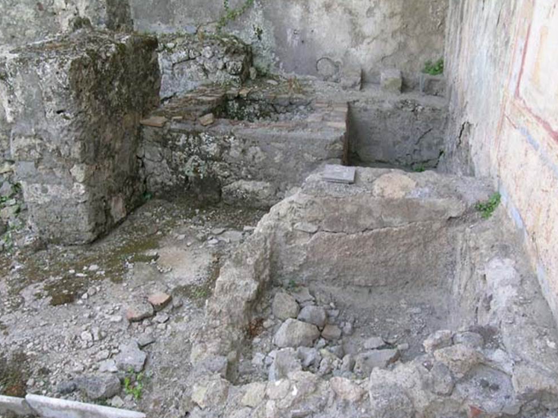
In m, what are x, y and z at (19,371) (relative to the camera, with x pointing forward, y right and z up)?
(2.77, -1.40, -0.88)

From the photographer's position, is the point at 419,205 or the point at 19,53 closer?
the point at 419,205

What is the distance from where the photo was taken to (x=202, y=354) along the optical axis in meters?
2.12

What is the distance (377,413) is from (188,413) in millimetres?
683

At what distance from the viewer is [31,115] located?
3601 millimetres

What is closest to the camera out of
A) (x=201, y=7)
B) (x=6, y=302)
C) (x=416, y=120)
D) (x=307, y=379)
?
(x=307, y=379)

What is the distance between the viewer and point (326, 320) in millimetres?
2679

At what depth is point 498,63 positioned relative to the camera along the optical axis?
3095 millimetres

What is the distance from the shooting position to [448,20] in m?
5.79

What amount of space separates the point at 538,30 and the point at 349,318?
168 cm

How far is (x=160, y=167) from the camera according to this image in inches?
179

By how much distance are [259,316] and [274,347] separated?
227 mm

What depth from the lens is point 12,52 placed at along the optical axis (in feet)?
11.5

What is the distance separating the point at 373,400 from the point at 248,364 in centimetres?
71

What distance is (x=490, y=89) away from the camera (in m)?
3.24

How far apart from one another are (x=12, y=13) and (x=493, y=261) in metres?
5.42

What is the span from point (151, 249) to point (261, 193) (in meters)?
1.07

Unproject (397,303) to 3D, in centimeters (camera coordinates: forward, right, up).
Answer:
(286, 66, -53)

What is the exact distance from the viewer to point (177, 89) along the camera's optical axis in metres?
6.42

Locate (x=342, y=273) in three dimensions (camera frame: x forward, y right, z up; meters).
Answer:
(2.89, 0.36, -0.36)

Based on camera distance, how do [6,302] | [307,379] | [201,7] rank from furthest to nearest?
1. [201,7]
2. [6,302]
3. [307,379]

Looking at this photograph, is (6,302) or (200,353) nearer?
(200,353)

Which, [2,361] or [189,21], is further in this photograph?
[189,21]
